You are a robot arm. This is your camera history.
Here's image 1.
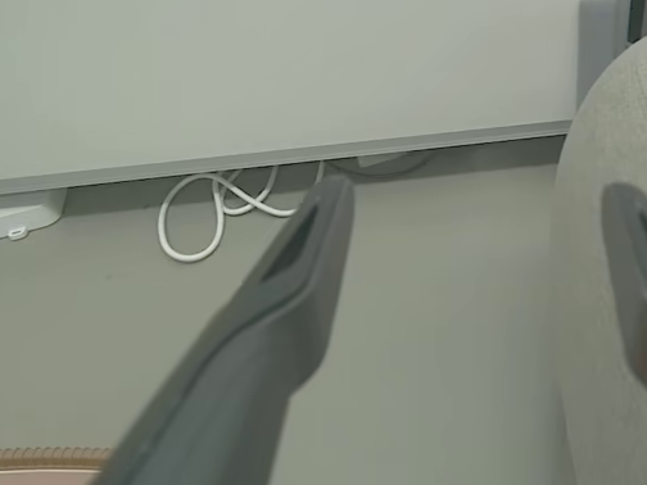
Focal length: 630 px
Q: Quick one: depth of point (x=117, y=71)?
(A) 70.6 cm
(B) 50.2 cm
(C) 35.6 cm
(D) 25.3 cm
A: A
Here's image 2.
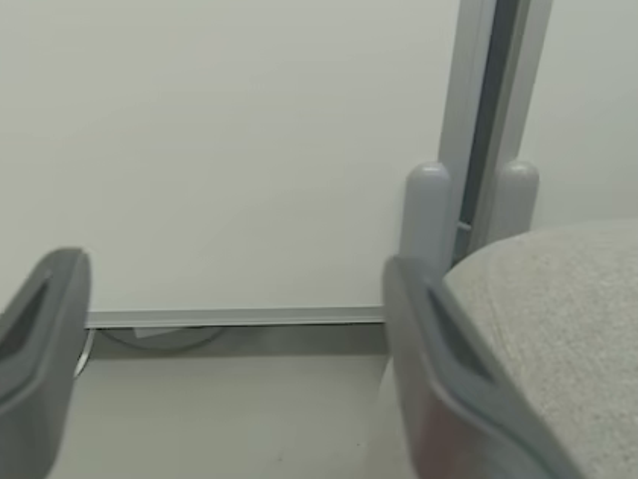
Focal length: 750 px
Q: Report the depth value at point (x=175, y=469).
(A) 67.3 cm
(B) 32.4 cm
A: A
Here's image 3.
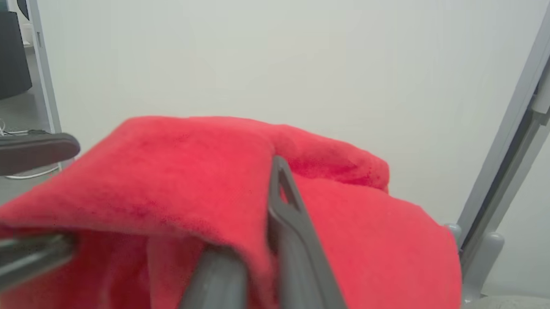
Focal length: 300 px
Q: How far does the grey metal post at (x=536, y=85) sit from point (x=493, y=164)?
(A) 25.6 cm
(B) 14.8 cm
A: B
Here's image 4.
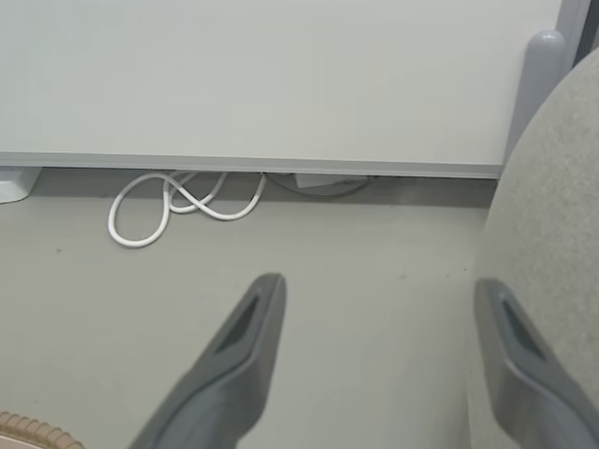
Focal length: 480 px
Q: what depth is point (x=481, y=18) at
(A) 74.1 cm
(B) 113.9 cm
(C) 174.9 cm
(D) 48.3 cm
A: D
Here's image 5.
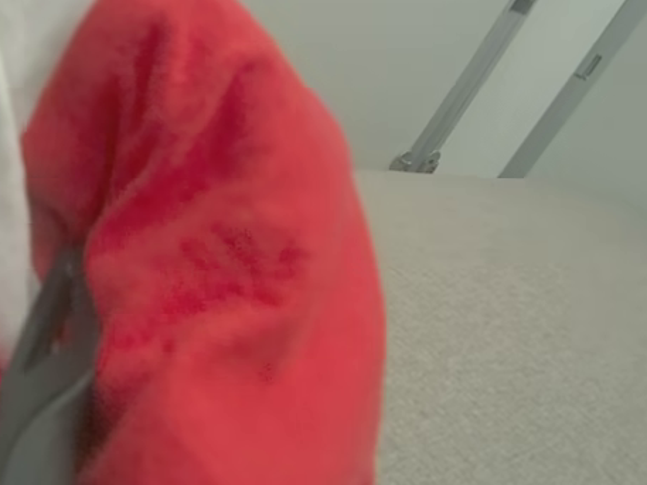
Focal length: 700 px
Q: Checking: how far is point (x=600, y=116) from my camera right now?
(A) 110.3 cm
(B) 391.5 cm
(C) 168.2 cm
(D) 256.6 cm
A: A
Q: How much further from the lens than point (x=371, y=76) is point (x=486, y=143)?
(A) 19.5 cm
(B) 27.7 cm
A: A
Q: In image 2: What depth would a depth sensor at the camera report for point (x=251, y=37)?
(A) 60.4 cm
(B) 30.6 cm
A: A
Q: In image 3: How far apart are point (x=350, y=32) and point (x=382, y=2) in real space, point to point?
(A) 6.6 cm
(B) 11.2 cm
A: A
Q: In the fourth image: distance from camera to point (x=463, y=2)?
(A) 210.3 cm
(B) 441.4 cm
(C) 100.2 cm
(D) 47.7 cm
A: D
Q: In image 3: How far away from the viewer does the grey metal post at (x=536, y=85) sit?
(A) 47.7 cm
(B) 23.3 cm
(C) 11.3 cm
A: A
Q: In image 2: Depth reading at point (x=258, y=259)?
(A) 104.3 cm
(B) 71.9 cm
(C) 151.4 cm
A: B
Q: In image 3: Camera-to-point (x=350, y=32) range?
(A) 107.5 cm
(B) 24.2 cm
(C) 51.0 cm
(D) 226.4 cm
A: C
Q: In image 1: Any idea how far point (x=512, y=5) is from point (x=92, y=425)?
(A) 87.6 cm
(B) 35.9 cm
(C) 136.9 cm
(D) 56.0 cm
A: D
